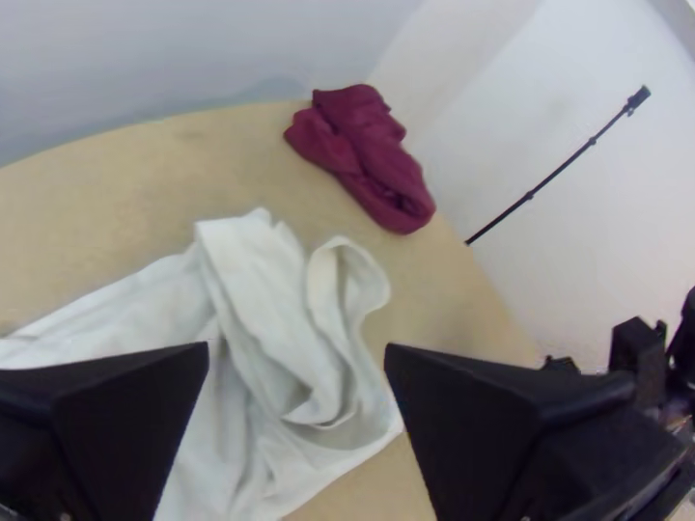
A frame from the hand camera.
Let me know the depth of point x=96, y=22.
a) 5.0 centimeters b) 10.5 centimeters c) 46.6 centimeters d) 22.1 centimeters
d
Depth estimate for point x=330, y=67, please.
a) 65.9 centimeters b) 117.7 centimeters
a
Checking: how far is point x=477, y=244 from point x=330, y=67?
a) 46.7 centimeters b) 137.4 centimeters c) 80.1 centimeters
b
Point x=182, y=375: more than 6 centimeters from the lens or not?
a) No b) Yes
b
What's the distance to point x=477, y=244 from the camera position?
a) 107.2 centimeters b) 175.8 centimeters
b
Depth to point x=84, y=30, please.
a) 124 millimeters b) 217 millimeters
b
